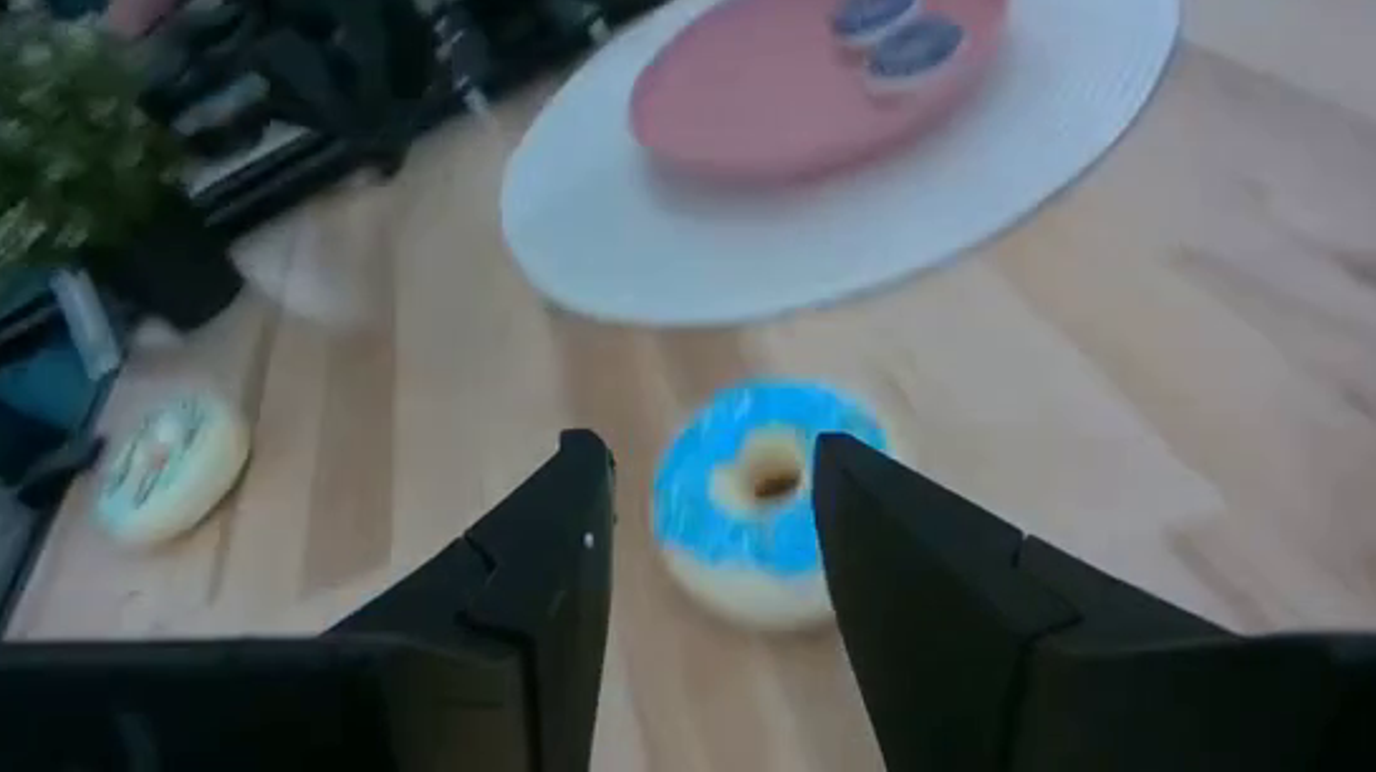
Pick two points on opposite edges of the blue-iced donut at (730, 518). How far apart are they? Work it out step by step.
Actual size ~ 7.6 cm
Opposite edges: (720, 613), (798, 381)
Size in the image = sqrt((798 - 720)**2 + (613 - 381)**2) = 245 px
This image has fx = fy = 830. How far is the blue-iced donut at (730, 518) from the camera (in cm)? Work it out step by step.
Distance = focal length * actual size / size in the image = 830 * 7.6 / 245 = 25.7 cm
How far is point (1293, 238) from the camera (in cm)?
26.1
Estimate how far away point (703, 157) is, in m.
0.395
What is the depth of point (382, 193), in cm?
58.8
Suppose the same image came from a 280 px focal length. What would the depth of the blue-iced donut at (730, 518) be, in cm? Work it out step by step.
Distance = focal length * actual size / size in the image = 280 * 7.6 / 245 = 8.7 cm
